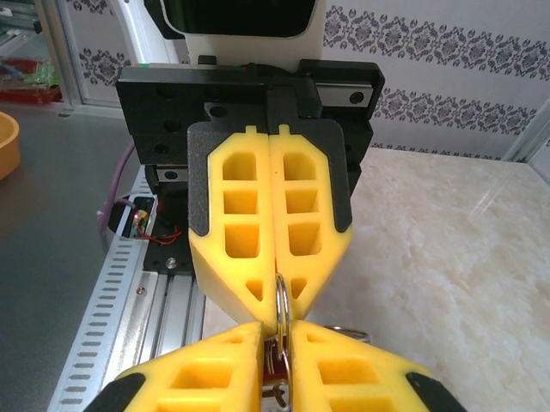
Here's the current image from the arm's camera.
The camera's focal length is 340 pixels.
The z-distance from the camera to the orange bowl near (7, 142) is 18.2 inches.
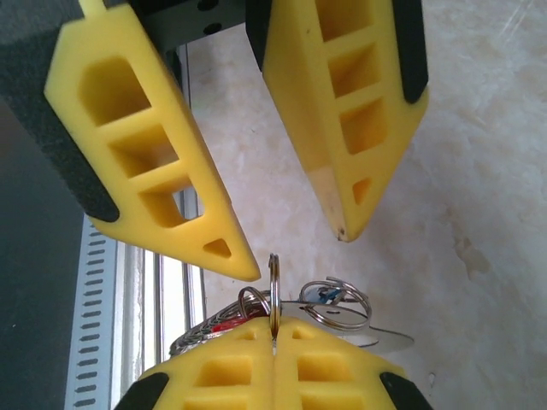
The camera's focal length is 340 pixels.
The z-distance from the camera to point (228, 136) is 16.7 inches.
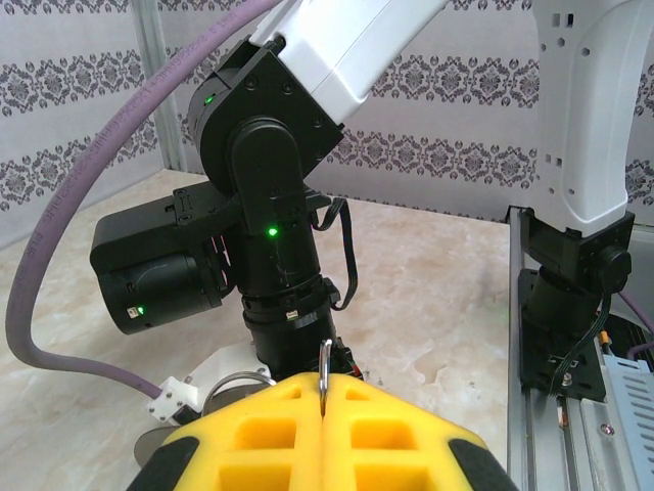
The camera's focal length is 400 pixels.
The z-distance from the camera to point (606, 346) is 16.7 inches.
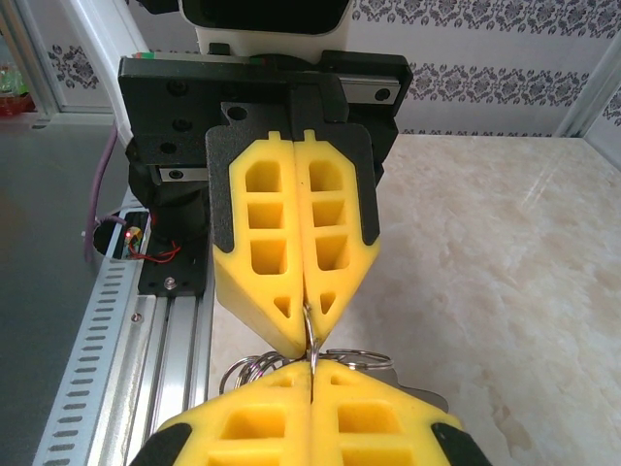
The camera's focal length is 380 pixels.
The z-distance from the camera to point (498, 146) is 28.0 inches.
